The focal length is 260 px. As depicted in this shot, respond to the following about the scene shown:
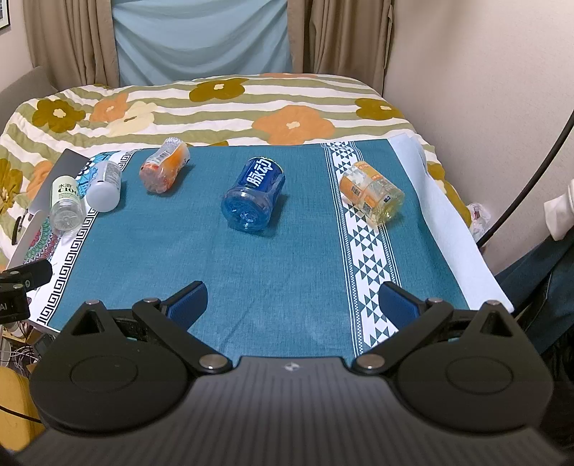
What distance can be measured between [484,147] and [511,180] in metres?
0.159

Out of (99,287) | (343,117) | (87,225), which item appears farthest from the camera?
(343,117)

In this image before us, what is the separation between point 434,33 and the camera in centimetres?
79.4

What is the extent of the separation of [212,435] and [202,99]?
1.207 meters

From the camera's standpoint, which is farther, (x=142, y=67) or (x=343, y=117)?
(x=142, y=67)

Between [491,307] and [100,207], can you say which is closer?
[491,307]

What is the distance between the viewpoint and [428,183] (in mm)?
350

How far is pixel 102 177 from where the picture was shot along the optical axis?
343mm

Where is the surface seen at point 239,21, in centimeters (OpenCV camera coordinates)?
(-29.9, -116.7, 123.7)

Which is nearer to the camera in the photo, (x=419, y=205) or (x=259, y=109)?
(x=419, y=205)

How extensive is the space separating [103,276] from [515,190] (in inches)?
39.31

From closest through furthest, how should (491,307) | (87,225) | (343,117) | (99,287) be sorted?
(491,307) → (99,287) → (87,225) → (343,117)

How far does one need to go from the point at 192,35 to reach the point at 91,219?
56.96 inches

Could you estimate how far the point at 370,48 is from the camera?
1.275 metres

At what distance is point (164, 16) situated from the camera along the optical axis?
1.113 metres

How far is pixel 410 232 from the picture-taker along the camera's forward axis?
35.8 centimetres

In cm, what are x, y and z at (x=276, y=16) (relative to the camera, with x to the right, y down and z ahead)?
(-8.1, -119.5, 123.6)

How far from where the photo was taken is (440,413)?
0.115ft

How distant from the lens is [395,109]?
101.6 cm

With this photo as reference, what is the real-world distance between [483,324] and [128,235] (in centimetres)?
41.1

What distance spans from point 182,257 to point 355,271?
0.726 feet

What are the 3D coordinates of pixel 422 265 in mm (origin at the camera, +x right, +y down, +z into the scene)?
(175, 61, 320)

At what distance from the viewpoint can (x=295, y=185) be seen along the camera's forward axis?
0.420 meters
